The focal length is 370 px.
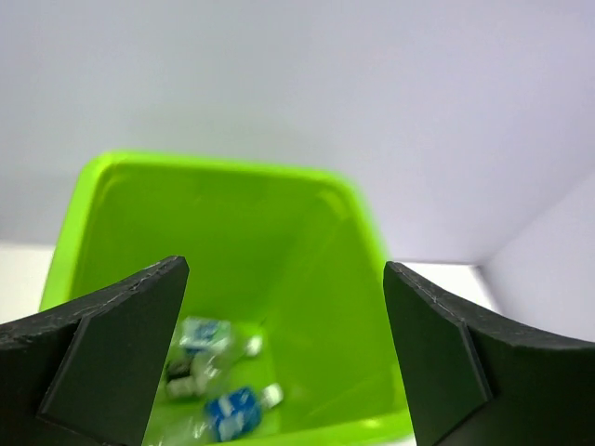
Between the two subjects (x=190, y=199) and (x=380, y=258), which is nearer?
(x=380, y=258)

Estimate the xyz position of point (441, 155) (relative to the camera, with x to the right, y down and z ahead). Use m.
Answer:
(0.261, -0.129, 0.661)

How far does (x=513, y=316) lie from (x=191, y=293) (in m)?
0.798

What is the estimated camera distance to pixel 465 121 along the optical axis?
0.608m

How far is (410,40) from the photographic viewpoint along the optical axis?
48.2 centimetres

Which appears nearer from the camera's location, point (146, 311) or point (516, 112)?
point (146, 311)

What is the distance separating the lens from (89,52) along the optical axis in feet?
1.391

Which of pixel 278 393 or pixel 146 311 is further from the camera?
pixel 278 393

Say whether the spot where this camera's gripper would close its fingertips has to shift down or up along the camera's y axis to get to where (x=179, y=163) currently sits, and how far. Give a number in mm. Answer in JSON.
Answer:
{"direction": "up", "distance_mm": 83}

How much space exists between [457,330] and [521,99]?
0.651 meters

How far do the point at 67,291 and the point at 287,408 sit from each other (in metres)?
0.392

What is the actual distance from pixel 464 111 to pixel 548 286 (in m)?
0.509

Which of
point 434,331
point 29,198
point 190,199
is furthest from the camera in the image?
point 29,198

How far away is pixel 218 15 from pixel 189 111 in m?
0.135

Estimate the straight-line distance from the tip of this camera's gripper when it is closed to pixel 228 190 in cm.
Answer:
29.2

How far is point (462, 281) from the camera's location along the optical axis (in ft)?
3.163

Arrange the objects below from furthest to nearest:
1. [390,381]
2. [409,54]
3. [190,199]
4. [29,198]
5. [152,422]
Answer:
[29,198] → [152,422] → [409,54] → [190,199] → [390,381]

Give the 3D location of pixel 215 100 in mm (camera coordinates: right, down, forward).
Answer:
(-113, -173, 500)

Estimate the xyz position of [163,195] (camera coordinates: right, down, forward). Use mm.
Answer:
(-150, -34, 407)

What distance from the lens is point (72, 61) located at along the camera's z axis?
0.429m

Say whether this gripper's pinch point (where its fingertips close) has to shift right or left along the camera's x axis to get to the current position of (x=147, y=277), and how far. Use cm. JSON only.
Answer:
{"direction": "left", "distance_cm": 4.2}

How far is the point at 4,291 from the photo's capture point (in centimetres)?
60.2

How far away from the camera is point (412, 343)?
112 mm

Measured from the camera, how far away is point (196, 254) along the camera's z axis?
492mm

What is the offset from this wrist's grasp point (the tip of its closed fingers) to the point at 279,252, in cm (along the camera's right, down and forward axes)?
(-2.0, 2.1, 38.0)

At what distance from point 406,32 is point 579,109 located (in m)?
0.386

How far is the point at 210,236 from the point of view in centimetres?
47.4
